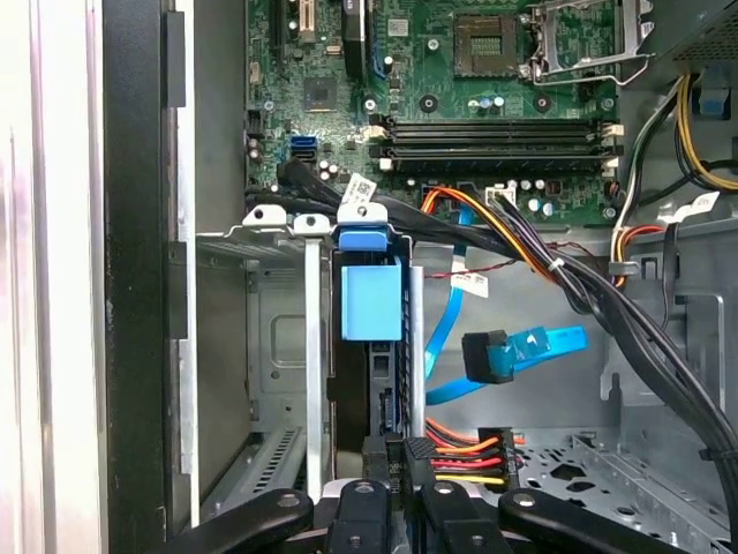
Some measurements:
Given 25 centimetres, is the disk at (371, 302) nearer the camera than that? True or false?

true

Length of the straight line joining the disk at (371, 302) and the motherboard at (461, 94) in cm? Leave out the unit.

20.2

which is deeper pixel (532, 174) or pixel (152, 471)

pixel (532, 174)

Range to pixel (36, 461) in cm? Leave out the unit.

31.9

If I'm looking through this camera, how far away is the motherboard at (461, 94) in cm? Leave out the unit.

30.1

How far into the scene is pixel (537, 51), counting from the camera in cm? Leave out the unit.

29.4

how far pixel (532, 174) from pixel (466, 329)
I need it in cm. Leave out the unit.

11.1

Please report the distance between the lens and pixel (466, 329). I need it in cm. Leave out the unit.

31.7

